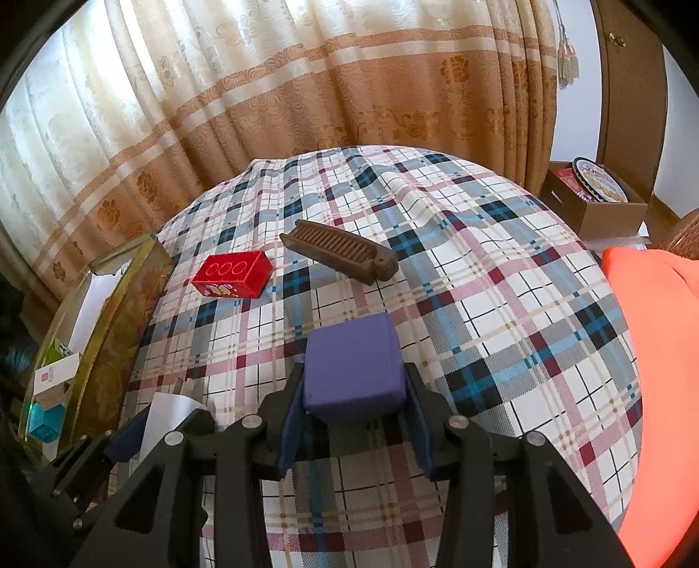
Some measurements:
For the cardboard box located at (554, 192) to come early in a sideways sweep across the picture, which side should the sweep start on, right or left? right
To tow the cardboard box located at (554, 192) toward the nearer side edge of the picture, do you pull it right? yes
